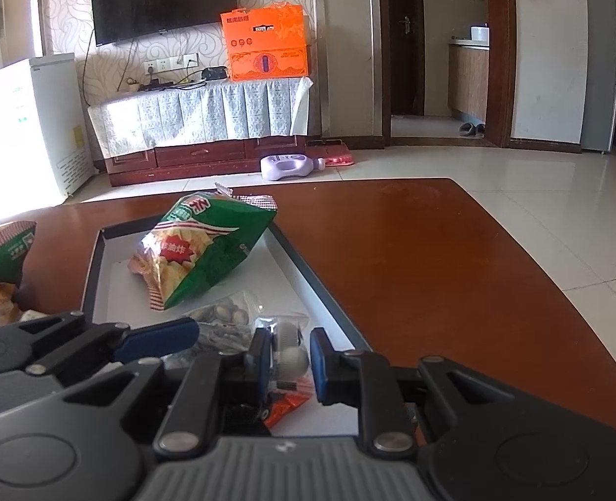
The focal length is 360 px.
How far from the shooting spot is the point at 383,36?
6.407 ft

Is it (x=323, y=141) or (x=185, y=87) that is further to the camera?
(x=323, y=141)

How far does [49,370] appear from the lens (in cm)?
11.4

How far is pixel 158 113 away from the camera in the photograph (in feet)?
5.682

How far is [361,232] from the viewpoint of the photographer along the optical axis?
40.2 cm

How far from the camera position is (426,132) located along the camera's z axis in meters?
2.694

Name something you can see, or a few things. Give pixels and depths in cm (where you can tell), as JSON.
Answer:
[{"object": "tray", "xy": [317, 287], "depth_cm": 26.0}, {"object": "small clear packet", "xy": [289, 345]}]

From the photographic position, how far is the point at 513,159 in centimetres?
217.6

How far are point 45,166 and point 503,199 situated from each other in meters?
2.409

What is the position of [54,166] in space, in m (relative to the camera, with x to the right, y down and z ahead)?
(-1.408, -0.470, 1.643)

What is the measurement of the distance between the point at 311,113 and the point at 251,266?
202.8cm

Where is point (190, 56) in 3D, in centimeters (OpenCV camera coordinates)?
(-71.7, -120.4, 195.5)

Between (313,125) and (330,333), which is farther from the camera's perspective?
(313,125)

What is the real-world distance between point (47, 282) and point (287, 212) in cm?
30.3

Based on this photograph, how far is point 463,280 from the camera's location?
1.044ft

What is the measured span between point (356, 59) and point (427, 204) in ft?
6.345

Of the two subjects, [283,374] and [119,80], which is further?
[119,80]

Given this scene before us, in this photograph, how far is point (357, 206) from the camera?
1.497ft
